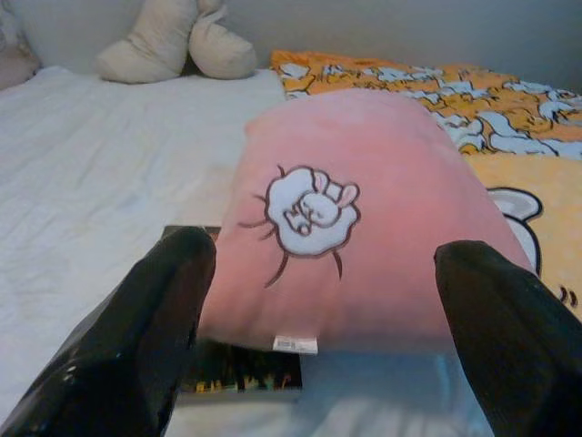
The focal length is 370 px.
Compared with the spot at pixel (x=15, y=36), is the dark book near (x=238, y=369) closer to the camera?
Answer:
Yes.
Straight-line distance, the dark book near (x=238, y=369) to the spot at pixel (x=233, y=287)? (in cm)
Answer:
8.5
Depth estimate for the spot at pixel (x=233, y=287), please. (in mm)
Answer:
246
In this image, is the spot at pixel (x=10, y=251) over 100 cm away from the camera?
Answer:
No.
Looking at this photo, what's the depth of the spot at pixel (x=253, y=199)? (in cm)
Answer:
28.8
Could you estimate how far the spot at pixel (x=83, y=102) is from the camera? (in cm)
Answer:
87.3
